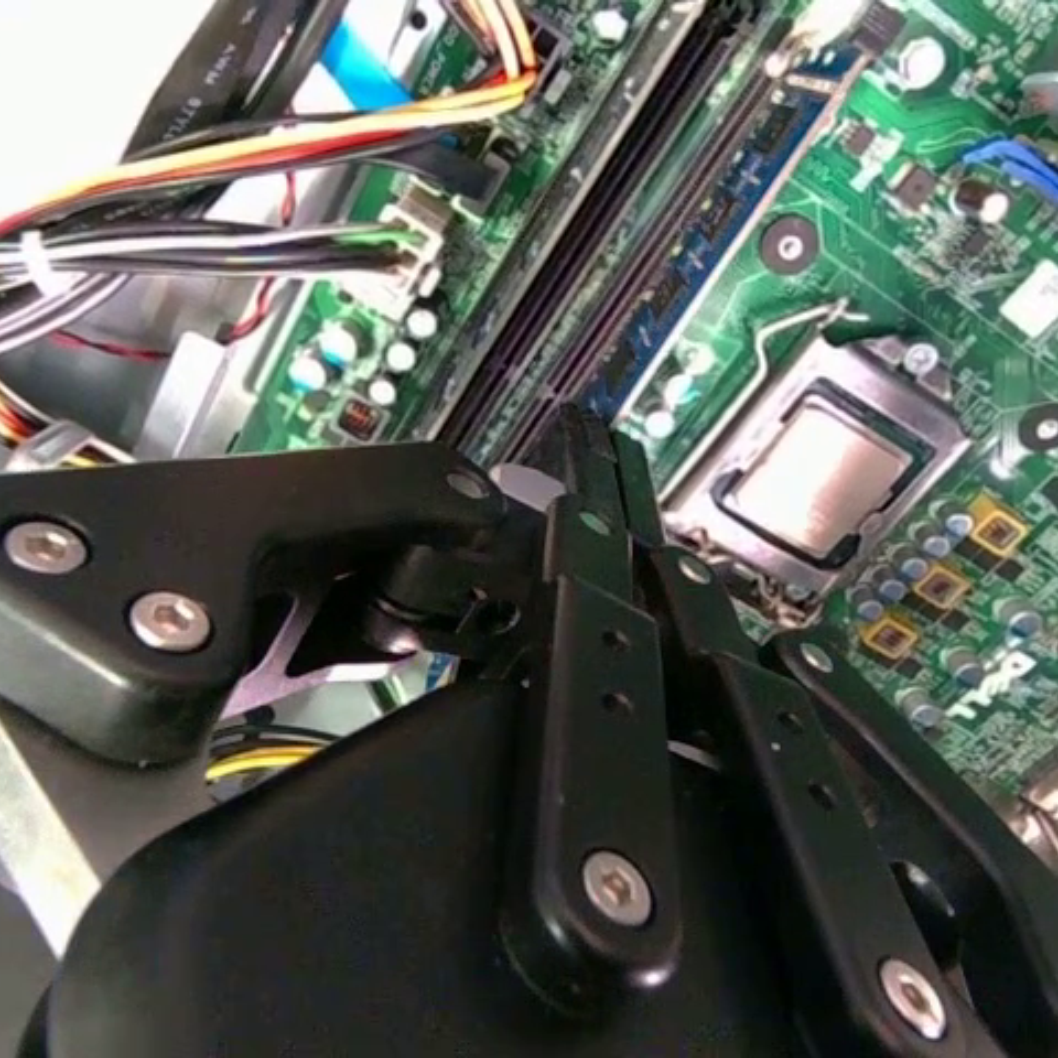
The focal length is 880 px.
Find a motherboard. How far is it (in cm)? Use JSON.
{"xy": [873, 258], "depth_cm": 17.8}
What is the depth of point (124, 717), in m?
0.070
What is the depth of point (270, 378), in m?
0.199
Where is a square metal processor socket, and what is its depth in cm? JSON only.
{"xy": [825, 472], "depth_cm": 19.7}
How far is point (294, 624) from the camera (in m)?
0.107
